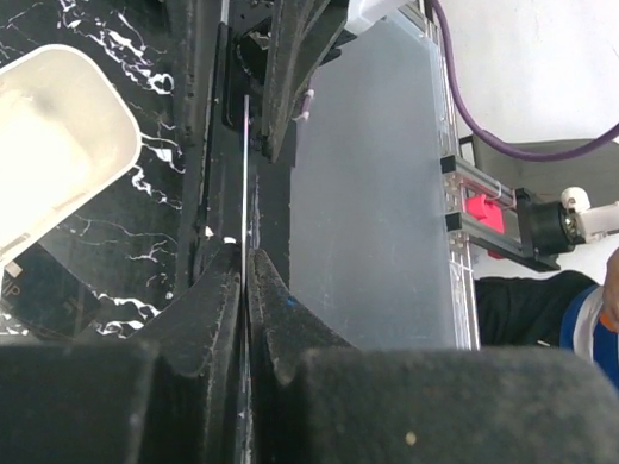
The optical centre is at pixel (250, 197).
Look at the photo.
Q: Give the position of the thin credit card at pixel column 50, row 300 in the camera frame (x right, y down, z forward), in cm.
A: -15.4, 7.9, 39.7
